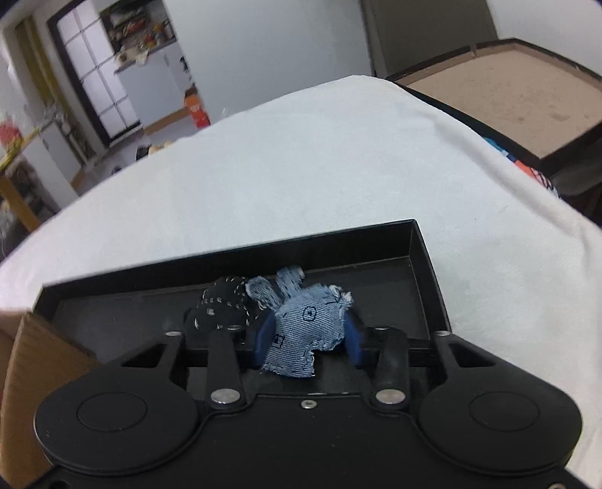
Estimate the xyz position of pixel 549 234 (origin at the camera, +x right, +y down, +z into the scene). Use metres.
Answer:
(0.182, -0.011, 0.154)

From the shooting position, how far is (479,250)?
17.1cm

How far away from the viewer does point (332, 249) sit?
179 millimetres

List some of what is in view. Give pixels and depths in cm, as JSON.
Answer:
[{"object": "dark stitched toy", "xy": [222, 305], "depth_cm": 16.6}, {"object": "brown board", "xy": [508, 83], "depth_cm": 33.4}, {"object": "light blue denim toy", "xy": [305, 324], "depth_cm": 14.0}, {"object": "black tray", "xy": [425, 263], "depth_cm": 14.3}]

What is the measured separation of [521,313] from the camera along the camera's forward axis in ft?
0.431

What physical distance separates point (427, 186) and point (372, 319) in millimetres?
134

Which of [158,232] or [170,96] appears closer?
[158,232]

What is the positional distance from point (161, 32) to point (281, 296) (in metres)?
2.885

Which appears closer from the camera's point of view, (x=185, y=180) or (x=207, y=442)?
(x=207, y=442)

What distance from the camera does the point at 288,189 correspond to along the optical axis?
273 mm

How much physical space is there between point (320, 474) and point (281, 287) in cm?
14.3

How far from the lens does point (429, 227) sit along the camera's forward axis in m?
0.197

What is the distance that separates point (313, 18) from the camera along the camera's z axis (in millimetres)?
1021

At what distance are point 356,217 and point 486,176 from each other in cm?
13.0

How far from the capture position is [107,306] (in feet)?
0.714

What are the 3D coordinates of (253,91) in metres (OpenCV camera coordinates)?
(-0.287, -0.802, 1.248)

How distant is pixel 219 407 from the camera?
5.1cm

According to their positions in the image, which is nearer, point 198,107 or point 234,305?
point 234,305
